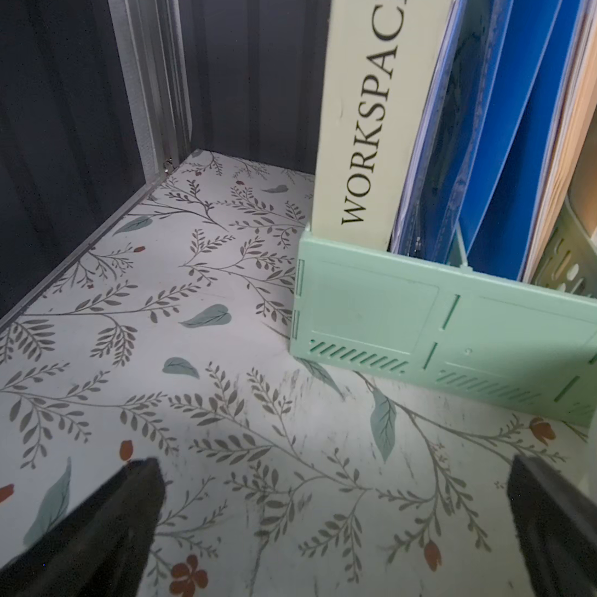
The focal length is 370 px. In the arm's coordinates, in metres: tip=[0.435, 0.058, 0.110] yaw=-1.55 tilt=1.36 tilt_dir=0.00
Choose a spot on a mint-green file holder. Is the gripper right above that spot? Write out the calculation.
Mint-green file holder: at (533, 349)
Where the gripper would land: (302, 587)
Gap right in the picture: about 0.115 m
Gap up in the picture: about 0.086 m
Picture right, in the arm's axes = (cos(yaw), sin(yaw)) = (cos(-1.55), sin(-1.55)) = (0.021, -1.000)
Picture up, in the arm's axes = (-sin(yaw), cos(yaw)) = (1.000, 0.021)
Move = gap right * picture right + gap up * picture up = 0.115 * (0.021, -1.000) + 0.086 * (1.000, 0.021) = (0.088, -0.113) m
New position = tip + move = (0.435, 0.058) + (0.088, -0.113) = (0.523, -0.055) m
Distance to move = sqrt(0.088^2 + (-0.113)^2) = 0.143 m
Lined up (within 0.02 m)? 0.143 >= 0.02, so no
